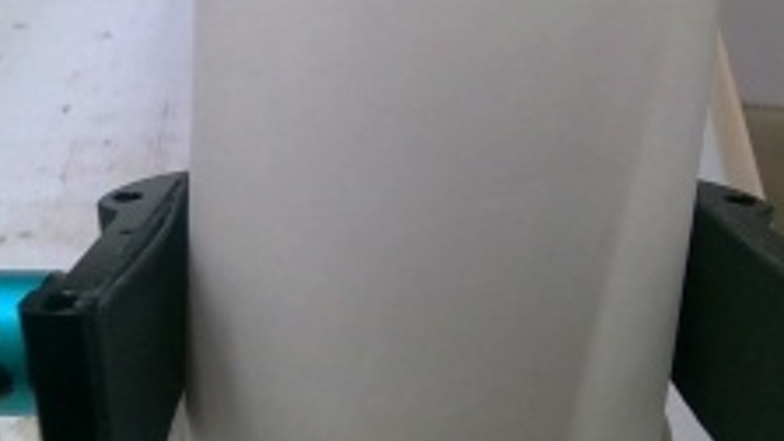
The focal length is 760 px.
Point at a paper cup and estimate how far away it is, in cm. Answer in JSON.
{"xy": [439, 183], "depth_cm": 7.2}
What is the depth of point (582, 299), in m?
0.078
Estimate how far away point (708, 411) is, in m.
0.091
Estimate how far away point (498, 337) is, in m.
0.076
